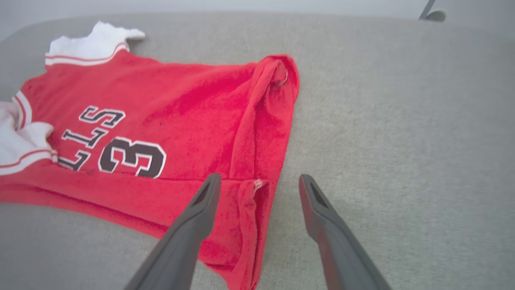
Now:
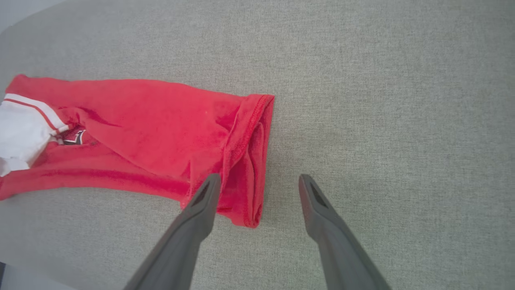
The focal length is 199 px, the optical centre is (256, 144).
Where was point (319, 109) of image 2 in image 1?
[328, 174]
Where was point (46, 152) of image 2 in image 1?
[35, 168]
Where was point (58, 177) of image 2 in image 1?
[45, 195]
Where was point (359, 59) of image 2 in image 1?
[369, 132]
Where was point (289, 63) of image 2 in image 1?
[304, 123]
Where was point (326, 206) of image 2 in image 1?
on the gripper
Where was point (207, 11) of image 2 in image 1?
[232, 59]
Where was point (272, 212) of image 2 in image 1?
[270, 274]
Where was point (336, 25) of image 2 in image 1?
[350, 96]
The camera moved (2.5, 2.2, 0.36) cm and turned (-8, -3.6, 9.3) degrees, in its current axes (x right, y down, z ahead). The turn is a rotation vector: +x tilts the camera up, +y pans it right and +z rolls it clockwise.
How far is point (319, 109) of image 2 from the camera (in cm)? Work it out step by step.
Match in image 1: (328, 174)
Lens distortion: small
Without the rotation = (328, 174) rotated by (8, 3.6, -9.3) degrees = (344, 133)
Shift in x = 344 − 319 = 25 px
Pixels from centre = 344 − 256 = 88 px
Depth = (focal length × move right − pixels from centre × move ahead) ÷ shift = (199 × 2.5 − 88 × 0.36) ÷ 25 = (497.5 − 31.68) ÷ 25 = 465.82 ÷ 25 = 18.6 cm
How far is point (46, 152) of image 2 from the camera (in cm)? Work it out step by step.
Match in image 1: (35, 168)
Lens distortion: too large to triangulate
Estimated depth ≈ 22.5 cm
